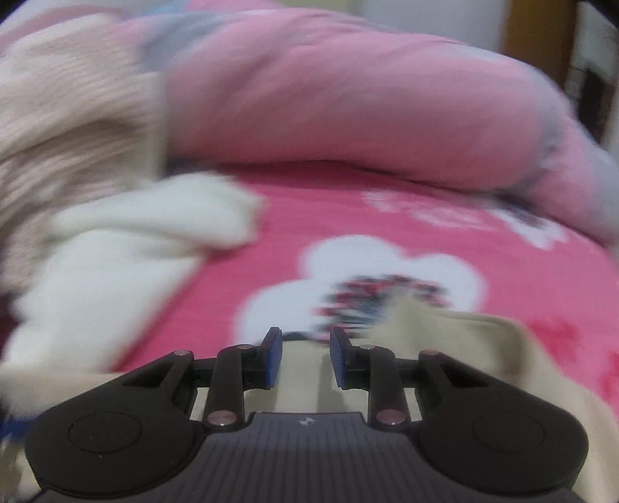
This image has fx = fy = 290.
Compute the norm of the vector from point <287, 430> to point <404, 216>.
[A] 69.8 centimetres [B] 33.1 centimetres
[B] 33.1 centimetres

Tell me if point <404, 216> is nearer to the camera than 45 centimetres.
[A] No [B] Yes
[B] Yes

Could you estimate how far point <195, 490> is from the camera?
[A] 6.4 centimetres [B] 3.8 centimetres
[B] 3.8 centimetres

camera to point <341, 432> distance pls
[A] 5.5 centimetres [B] 11.3 centimetres [C] 2.7 centimetres [D] 1.3 centimetres
[A] 5.5 centimetres

Looking at this photo, is point <287, 430> farther from the camera than point <377, 123>?
[A] Yes [B] No
[B] No

